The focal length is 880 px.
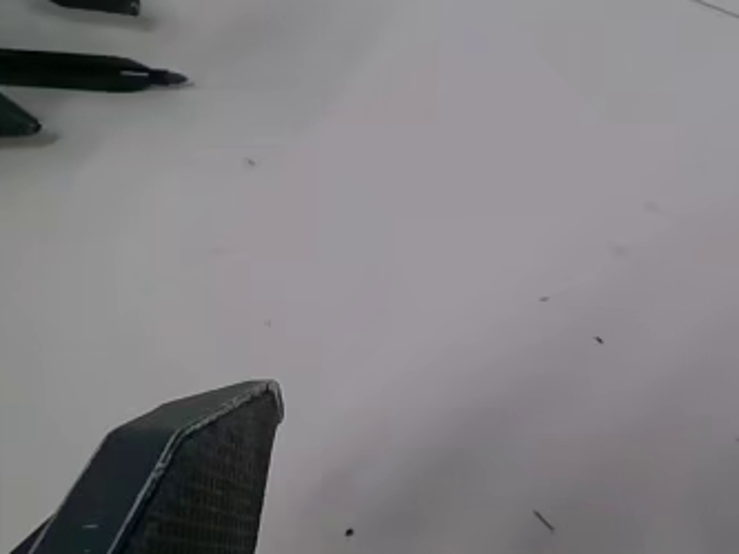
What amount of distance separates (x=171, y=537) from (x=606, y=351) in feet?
0.425

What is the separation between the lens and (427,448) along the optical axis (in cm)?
17.1

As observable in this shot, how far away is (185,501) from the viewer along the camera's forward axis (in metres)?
0.074

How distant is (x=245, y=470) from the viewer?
0.091 m

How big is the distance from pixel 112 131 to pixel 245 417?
186 mm

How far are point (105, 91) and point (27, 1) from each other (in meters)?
0.061

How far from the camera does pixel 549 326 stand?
0.190 meters

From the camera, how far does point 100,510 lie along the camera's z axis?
68mm

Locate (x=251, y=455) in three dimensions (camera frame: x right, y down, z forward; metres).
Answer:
(-0.012, 0.019, 0.094)

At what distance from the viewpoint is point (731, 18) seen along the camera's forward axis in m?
0.265

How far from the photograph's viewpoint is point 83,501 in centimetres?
6.9

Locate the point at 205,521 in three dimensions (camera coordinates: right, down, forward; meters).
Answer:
(-0.015, 0.022, 0.079)

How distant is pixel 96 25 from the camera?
297mm

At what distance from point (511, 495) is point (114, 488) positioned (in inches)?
4.18

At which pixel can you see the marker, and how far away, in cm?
(63, 63), 27.3 cm
